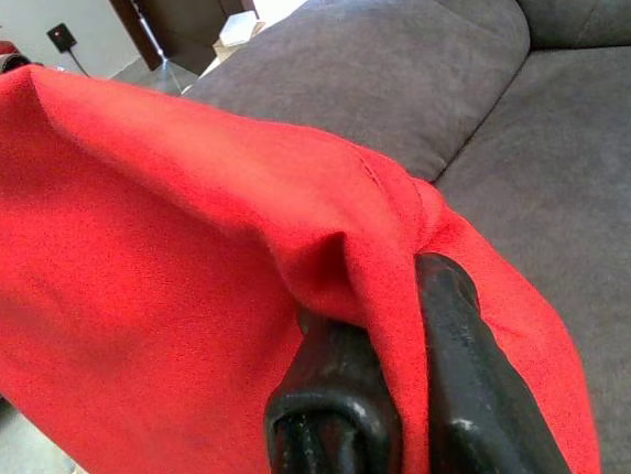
Depth reading at pixel (609, 351)?
=> 305 mm
Is pixel (337, 266) less than 85 mm out from the lens?
=> yes
Please tell me the depth of pixel (225, 51) as seen from the camera.
=> 946 mm
please estimate depth for pixel (28, 241)
=> 122 mm
I want to know how far pixel (458, 165) is from the camera.
=> 461 mm
Which of pixel (104, 355) or pixel (612, 378) is the shorter distance from the camera?
=> pixel (104, 355)
